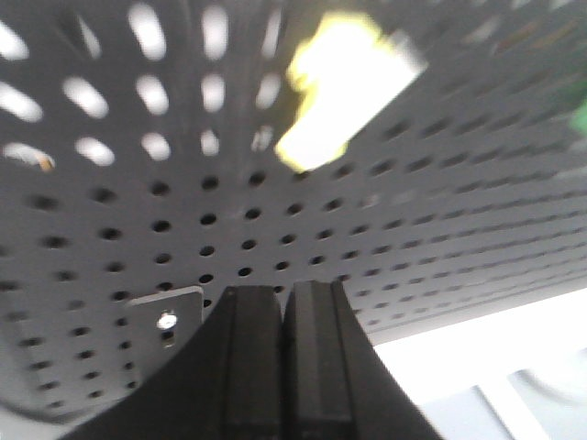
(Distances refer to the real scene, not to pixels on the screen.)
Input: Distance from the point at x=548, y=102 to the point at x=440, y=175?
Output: 49 millimeters.
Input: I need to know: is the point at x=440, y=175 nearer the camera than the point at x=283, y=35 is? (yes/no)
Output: No.
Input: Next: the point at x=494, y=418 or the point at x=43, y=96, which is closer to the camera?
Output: The point at x=43, y=96.
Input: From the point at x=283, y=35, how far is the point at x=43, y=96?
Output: 64 millimeters.
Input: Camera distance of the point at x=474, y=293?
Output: 271 millimeters.
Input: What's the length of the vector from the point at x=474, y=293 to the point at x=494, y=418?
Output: 1099 millimeters.
